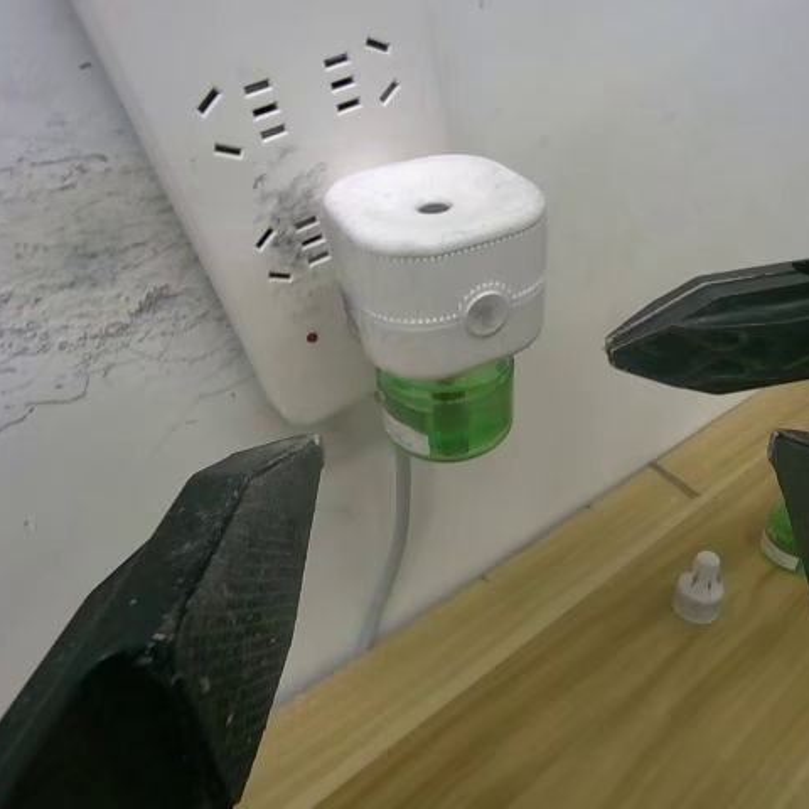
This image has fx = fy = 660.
Could a parallel gripper set to 1 centimetre close around the small white cap near [700, 585]? No.
